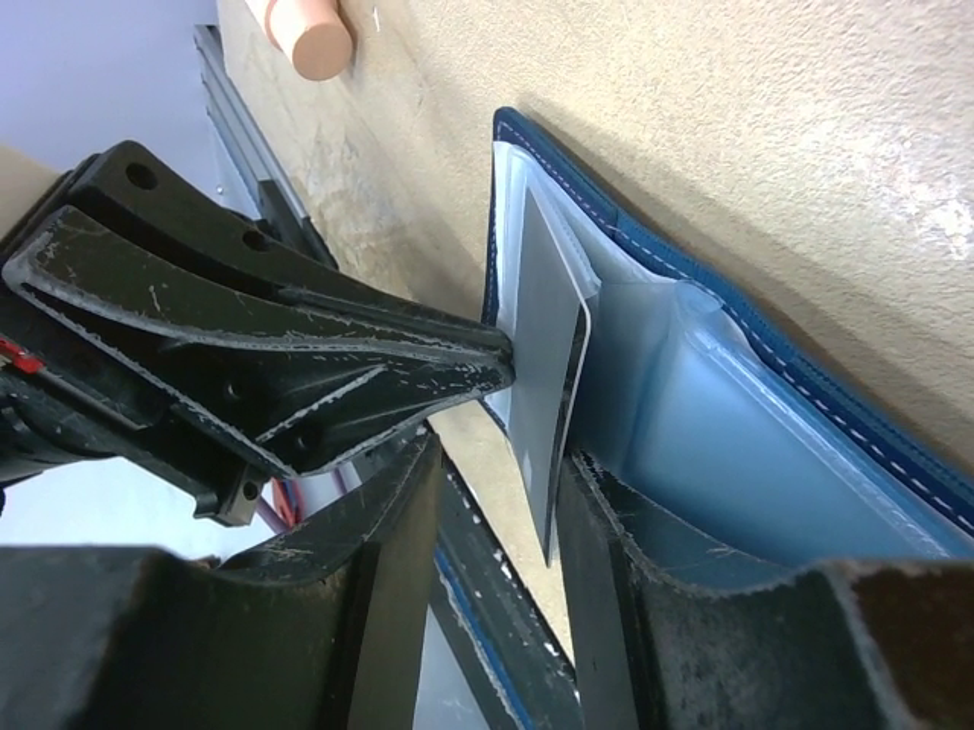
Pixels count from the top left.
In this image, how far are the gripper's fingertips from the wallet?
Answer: 6.5 cm
